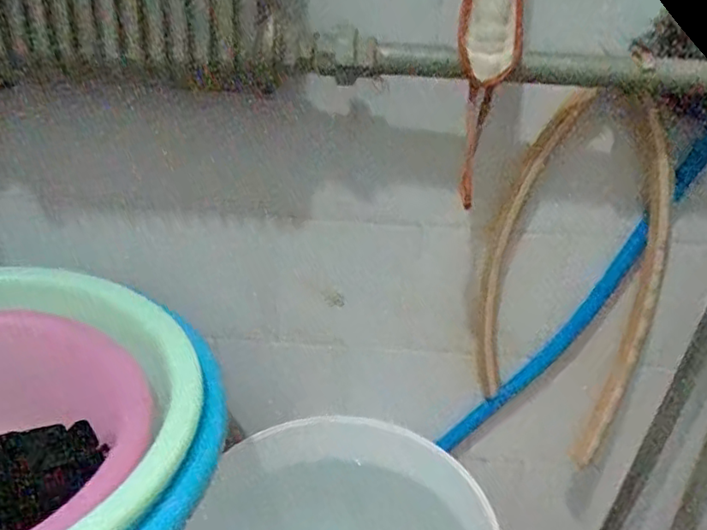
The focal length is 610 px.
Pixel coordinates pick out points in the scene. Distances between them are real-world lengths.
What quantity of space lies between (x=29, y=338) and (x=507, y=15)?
0.480 meters

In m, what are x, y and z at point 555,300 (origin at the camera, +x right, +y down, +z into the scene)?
(0.213, 0.038, 0.650)

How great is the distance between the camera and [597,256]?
2.048ft

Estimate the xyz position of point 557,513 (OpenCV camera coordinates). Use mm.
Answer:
(255, 311, 767)

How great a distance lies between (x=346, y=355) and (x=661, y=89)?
40.6 centimetres

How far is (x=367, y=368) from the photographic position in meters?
0.692

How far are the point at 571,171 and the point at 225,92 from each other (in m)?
0.329

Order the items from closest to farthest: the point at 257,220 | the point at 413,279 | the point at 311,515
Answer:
1. the point at 257,220
2. the point at 413,279
3. the point at 311,515

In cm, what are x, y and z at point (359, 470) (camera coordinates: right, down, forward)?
(0.7, 24.1, 71.8)

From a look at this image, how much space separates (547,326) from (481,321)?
0.232ft

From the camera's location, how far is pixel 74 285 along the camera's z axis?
55.5cm

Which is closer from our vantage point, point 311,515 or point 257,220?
point 257,220

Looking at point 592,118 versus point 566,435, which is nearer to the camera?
point 592,118

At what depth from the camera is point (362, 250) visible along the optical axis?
648 millimetres

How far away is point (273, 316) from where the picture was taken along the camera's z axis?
66.1 cm

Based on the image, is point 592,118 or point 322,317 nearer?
point 592,118

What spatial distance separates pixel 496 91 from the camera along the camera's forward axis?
1.670 ft

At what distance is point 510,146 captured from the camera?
55.8 centimetres

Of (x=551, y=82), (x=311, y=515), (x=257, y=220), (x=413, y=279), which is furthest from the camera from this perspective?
(x=311, y=515)

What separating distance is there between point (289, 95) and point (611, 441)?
1.748 feet

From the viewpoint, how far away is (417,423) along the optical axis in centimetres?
71.1

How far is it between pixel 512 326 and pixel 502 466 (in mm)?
201

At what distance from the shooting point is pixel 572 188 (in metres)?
0.592
